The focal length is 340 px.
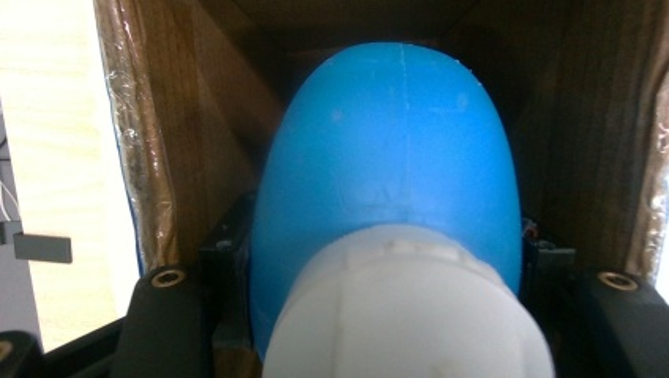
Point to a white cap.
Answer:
(406, 307)

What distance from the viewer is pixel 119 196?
25.0 cm

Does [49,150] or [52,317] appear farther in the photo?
[52,317]

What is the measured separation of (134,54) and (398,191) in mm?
56

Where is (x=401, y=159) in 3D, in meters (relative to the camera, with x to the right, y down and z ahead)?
(0.014, -0.006, 0.071)

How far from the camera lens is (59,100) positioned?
0.246m

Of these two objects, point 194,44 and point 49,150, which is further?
point 49,150

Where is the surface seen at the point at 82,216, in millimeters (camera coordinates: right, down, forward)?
(-195, 21, 262)

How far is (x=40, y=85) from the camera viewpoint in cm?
24.5

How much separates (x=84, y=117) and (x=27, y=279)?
14.7 cm

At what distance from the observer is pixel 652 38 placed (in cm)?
6.3

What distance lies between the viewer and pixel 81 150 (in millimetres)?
252

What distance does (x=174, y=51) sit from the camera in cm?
7.9

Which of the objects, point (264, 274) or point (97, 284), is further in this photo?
point (97, 284)

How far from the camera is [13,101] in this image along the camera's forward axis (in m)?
0.249

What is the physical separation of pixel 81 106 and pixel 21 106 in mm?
47

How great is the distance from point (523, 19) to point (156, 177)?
0.117 metres

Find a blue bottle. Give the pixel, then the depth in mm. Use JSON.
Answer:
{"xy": [387, 158], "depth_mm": 71}

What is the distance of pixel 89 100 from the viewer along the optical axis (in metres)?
0.244
